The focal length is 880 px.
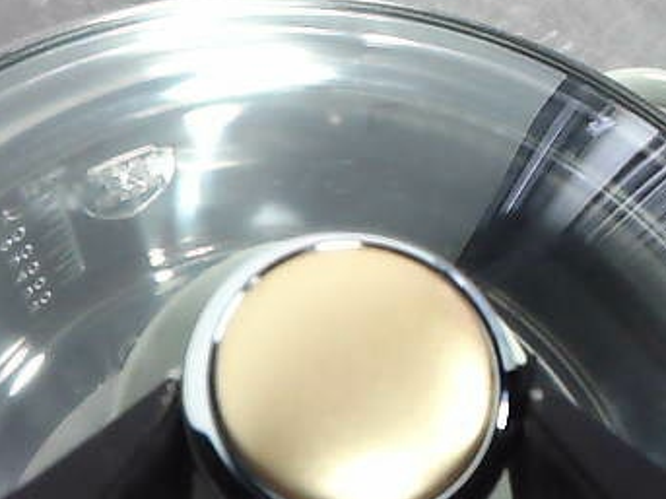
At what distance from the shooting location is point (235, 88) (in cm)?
21.3

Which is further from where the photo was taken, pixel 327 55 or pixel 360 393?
pixel 327 55

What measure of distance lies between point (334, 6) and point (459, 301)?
0.401ft

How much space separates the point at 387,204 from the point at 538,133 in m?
0.041

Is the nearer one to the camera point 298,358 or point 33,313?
point 298,358

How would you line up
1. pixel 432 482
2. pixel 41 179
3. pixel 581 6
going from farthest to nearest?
1. pixel 581 6
2. pixel 41 179
3. pixel 432 482

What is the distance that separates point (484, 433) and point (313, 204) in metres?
0.117

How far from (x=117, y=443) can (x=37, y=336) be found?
10.7cm

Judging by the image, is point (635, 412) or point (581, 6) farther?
point (581, 6)

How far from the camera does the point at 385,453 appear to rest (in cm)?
10.5

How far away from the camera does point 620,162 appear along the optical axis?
208mm

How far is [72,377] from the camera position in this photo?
0.206 m

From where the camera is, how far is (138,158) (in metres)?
0.209

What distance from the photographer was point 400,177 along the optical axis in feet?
0.713

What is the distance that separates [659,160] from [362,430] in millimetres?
131

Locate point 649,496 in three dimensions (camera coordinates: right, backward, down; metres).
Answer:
(0.033, -0.092, 0.025)

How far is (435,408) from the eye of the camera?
0.108 metres

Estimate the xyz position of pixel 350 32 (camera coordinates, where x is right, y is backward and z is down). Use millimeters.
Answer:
(4, -215, -54)

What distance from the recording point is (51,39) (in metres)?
0.206

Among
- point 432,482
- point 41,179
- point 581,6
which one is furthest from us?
point 581,6

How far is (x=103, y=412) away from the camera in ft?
0.645

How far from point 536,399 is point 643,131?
0.113m

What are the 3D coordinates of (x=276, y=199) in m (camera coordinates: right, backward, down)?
(-0.014, -0.217, -0.013)
